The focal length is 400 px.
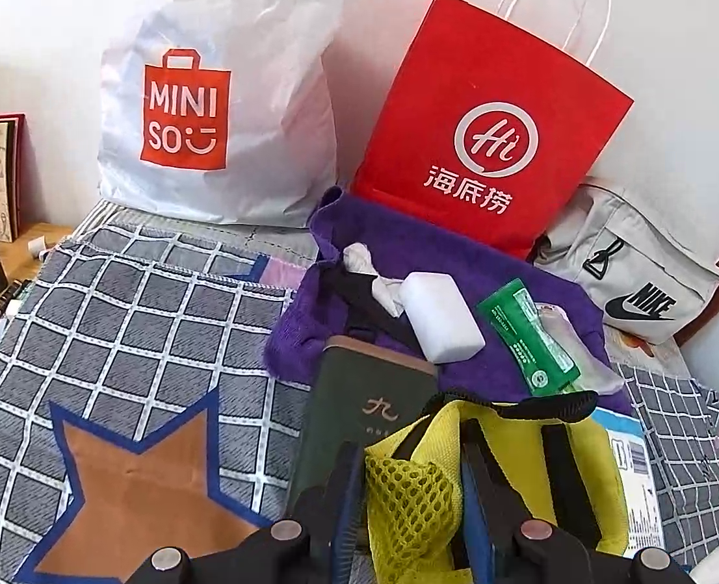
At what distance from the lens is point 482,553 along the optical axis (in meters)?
0.067

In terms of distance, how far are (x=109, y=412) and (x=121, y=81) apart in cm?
26.8

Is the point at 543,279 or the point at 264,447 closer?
the point at 264,447

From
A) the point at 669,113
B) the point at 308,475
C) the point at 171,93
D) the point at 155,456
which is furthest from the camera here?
the point at 669,113

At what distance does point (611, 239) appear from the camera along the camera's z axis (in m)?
0.433

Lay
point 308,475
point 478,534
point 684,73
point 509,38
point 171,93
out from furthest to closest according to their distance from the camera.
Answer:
1. point 684,73
2. point 509,38
3. point 171,93
4. point 308,475
5. point 478,534

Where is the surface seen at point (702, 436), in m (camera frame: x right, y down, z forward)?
(0.509, 0.198, 0.403)

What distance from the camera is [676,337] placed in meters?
0.650

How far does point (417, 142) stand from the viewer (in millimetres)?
378

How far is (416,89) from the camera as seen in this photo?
1.114 ft

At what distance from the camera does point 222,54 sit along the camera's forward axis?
23.8 cm

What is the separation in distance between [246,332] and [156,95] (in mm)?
211

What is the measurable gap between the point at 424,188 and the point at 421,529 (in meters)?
0.370

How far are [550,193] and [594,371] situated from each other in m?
0.199

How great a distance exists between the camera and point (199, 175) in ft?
1.021

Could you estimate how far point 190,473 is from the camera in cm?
21.7

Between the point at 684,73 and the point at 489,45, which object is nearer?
the point at 489,45

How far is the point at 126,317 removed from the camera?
28.1 cm

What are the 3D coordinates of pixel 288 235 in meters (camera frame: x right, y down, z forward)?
(-0.073, -0.059, 0.404)

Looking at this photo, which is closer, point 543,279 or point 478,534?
point 478,534

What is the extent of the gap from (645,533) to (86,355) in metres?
0.453

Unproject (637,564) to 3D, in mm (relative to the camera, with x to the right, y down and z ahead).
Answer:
(52, 50, 49)

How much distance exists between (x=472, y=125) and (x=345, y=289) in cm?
20.1
